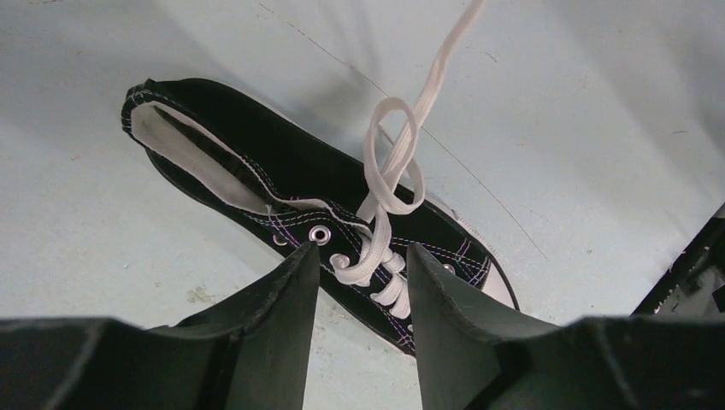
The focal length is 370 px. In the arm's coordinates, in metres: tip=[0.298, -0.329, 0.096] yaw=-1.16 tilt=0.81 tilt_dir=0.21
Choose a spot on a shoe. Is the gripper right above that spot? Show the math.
Shoe: at (232, 154)
Where the gripper would land: (348, 238)
Offset right in the picture: about -0.051 m
Offset up in the picture: about 0.040 m
Picture right, in the arm's axes = (cos(yaw), sin(yaw)) = (cos(-1.16), sin(-1.16)) = (0.399, -0.917)
Picture up, in the arm's axes = (-sin(yaw), cos(yaw)) = (0.917, 0.399)
Move = offset right * picture right + offset up * picture up = -0.051 * (0.399, -0.917) + 0.040 * (0.917, 0.399) = (0.016, 0.063) m
Target = tip + move = (0.298, -0.329) + (0.016, 0.063) = (0.314, -0.266) m
Distance to move = sqrt(0.016^2 + 0.063^2) = 0.065 m
Lined up (within 0.02 m)? 0.065 >= 0.02, so no
